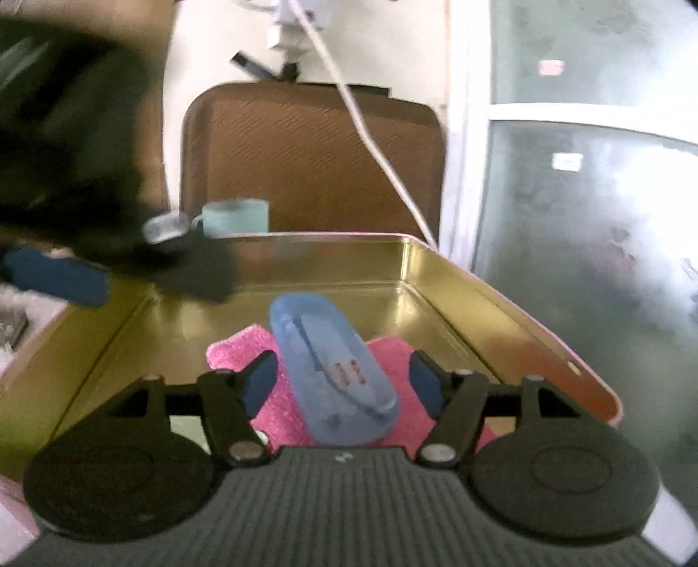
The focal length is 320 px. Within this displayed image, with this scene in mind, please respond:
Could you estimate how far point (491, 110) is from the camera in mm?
382

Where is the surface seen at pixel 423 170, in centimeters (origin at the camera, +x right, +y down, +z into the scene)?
(11.4, -16.0, 44.0)

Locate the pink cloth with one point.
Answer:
(392, 353)

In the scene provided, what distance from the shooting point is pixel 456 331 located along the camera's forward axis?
0.984ft

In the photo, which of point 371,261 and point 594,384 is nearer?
point 594,384

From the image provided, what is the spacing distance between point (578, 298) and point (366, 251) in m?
0.26

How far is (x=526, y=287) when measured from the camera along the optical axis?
0.37 metres

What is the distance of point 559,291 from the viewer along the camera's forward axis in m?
0.32

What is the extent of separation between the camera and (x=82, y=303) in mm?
103

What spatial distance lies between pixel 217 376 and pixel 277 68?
39.9cm

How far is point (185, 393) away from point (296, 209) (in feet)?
1.14

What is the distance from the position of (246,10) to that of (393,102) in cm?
24.4

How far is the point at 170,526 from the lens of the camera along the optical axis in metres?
0.03

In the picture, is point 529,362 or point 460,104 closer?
point 529,362

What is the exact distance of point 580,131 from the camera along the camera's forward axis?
262 millimetres

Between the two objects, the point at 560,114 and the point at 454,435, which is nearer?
the point at 454,435

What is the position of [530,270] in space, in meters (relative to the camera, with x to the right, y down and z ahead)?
(0.236, -0.013, 0.364)

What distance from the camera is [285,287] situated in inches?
14.34
